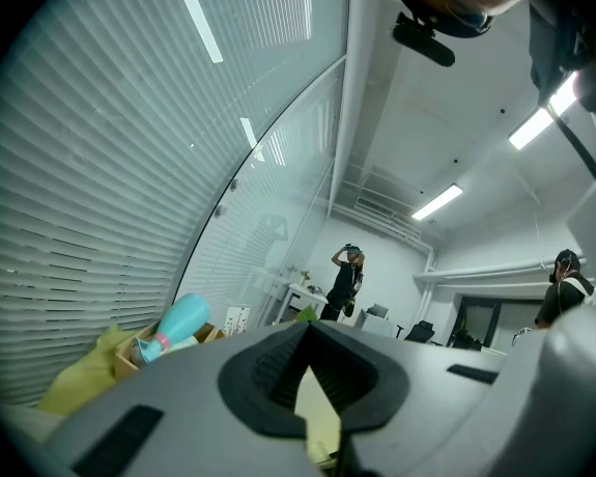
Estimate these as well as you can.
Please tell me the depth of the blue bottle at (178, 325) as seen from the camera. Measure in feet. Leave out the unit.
0.8
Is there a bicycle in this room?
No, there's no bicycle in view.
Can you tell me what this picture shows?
It's a wide-angle view of a white office-like room with slatted blinds on the left, bright ceiling lights, two people in dark clothes in the background, and a grey surface with a dark gripper part up front.
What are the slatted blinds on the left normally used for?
Blinds are normally used to block or control light and give privacy.
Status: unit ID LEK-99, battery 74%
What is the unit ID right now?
The unit ID is LEK-99.
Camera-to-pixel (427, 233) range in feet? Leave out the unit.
9.8
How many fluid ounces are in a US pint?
There are 16 US fluid ounces in a US pint.
